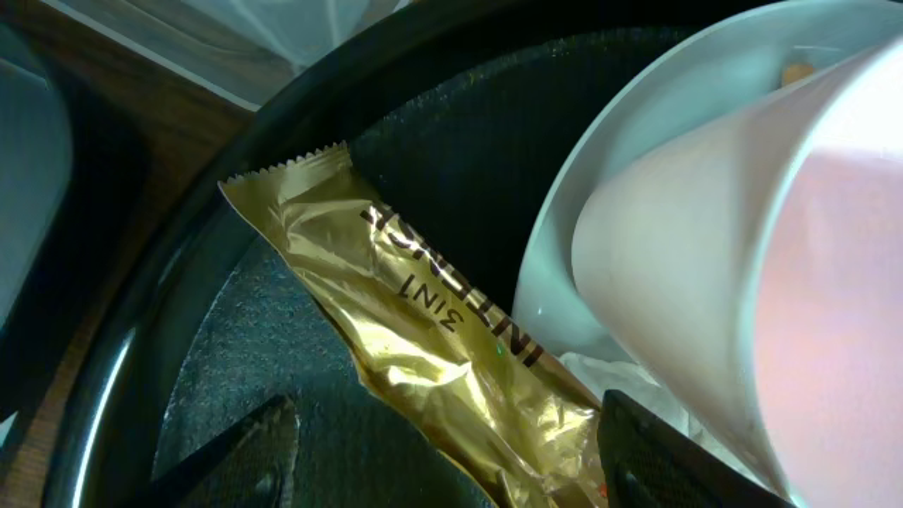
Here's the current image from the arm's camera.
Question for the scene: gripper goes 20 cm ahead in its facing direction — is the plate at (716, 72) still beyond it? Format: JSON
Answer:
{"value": false}
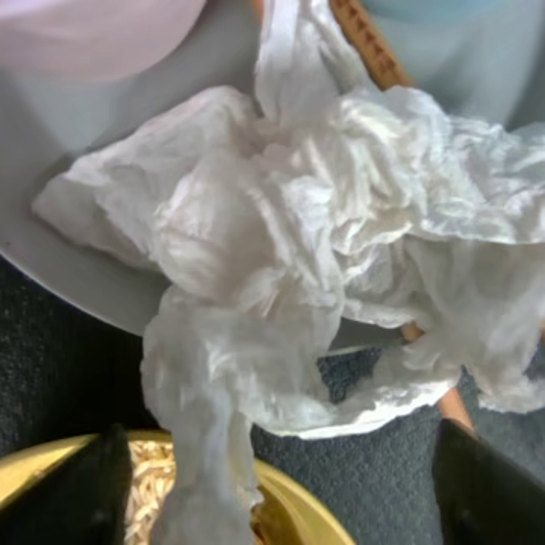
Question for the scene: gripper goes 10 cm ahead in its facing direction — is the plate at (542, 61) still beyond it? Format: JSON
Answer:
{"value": false}
